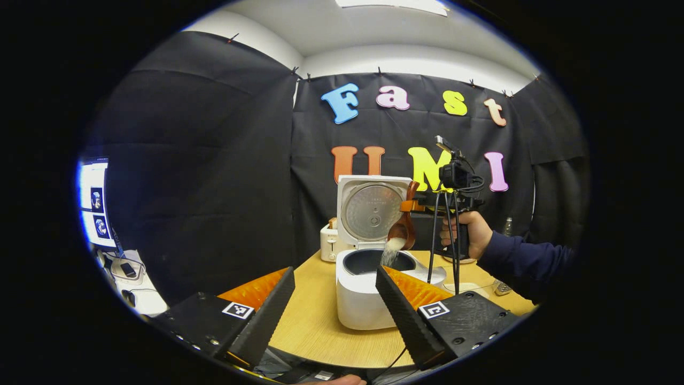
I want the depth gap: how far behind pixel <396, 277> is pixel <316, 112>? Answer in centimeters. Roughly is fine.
91 cm behind.

